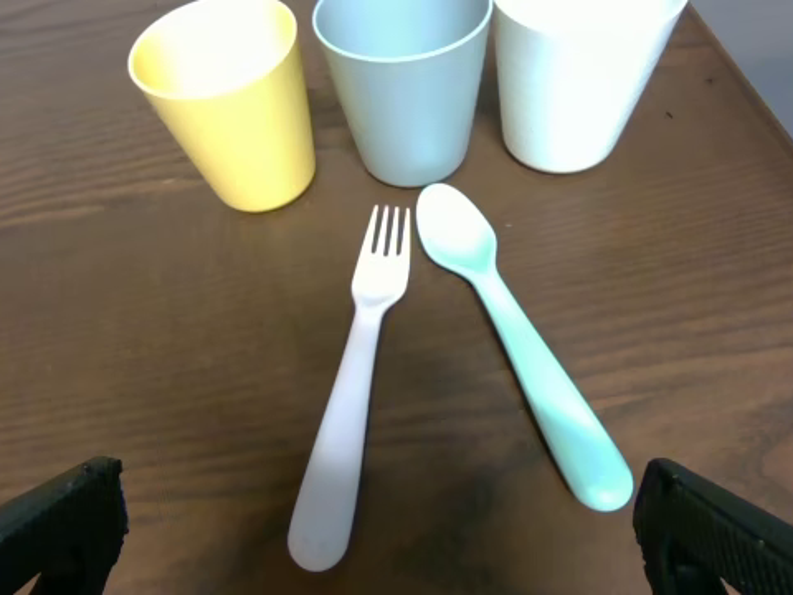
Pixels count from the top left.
[INFO] the grey cup located at [403, 43] in-plane end effector correction (metres; use signs: + is right and down): 0.016, -0.069
[INFO] lateral correction for the teal spoon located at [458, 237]: right
[INFO] nearest to gripper (the yellow cup located at [215, 65] | the fork): fork
